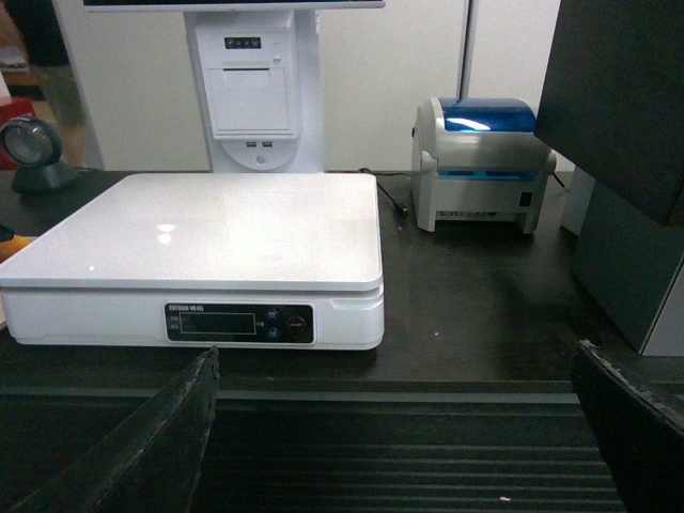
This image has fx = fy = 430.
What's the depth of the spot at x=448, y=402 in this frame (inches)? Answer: Depth: 15.7 inches.
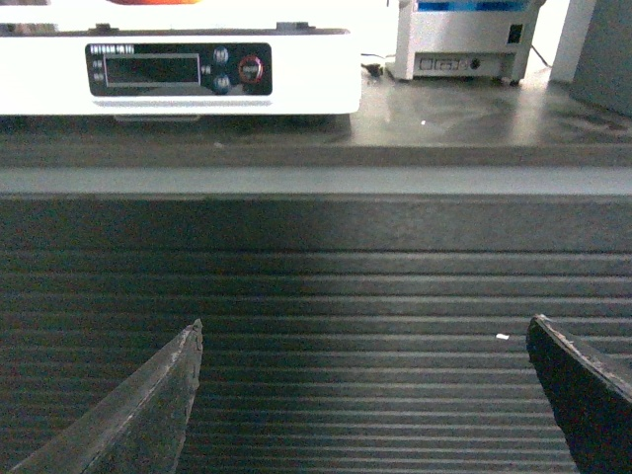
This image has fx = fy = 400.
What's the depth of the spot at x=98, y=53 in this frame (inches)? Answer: Depth: 11.1 inches.
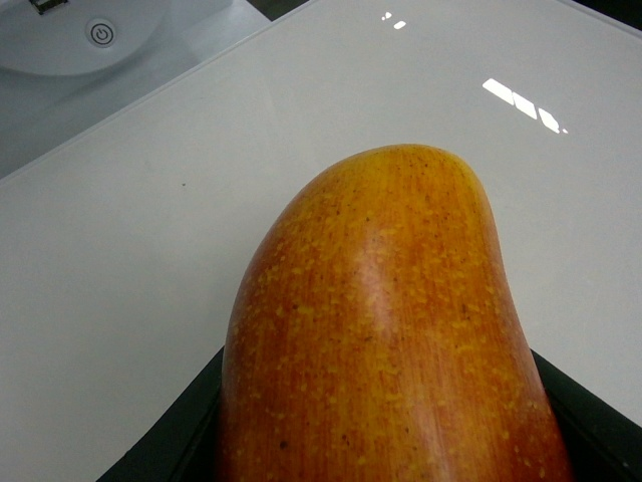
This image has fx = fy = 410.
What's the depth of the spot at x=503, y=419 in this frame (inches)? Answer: Depth: 2.4 inches.
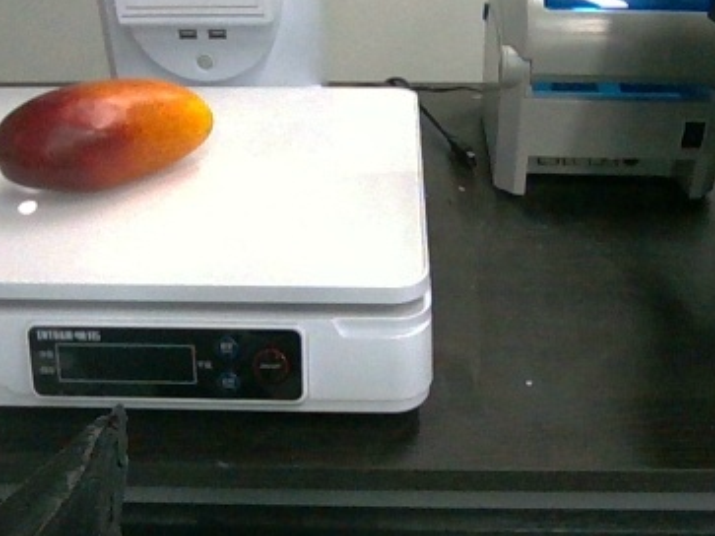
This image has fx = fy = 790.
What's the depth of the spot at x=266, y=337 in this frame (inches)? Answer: Depth: 14.8 inches.
